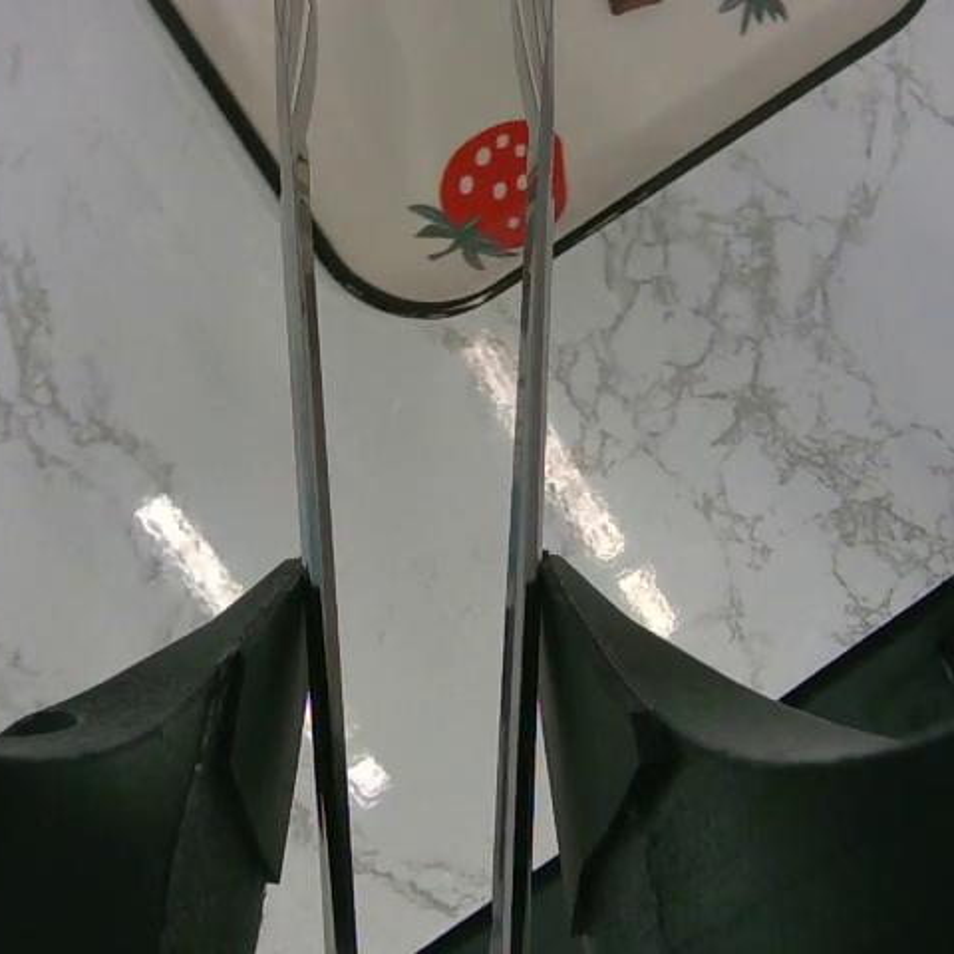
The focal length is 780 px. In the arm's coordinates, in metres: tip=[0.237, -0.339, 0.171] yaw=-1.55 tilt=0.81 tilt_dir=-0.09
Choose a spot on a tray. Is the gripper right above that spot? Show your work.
Tray: pixel (420, 134)
Going straight down, the gripper lands at: (376, 499)
Error right in the image ~ 0.016 m
Error up in the image ~ 0.135 m
Image right, in the arm's axes = (cos(yaw), sin(yaw)) = (cos(-1.55), sin(-1.55)) = (0.021, -1.000)
Image up, in the arm's axes = (-sin(yaw), cos(yaw)) = (1.000, 0.021)
Move = error right * image right + error up * image up = 0.016 * (0.021, -1.000) + 0.135 * (1.000, 0.021) = (0.135, -0.013) m
Target = tip + move = (0.237, -0.339) + (0.135, -0.013) = (0.372, -0.352) m
Distance to move = sqrt(0.135**2 + (-0.013)**2) = 0.136 m
Lined up (within 0.02 m)? 0.136 >= 0.02, so no
